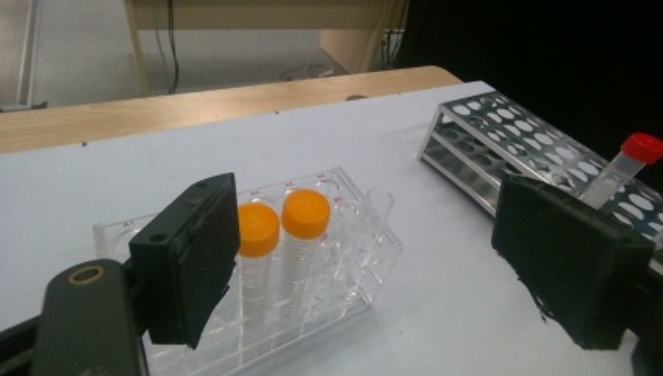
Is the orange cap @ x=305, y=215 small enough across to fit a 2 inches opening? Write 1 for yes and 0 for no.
1
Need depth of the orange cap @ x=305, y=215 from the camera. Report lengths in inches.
5.7 inches
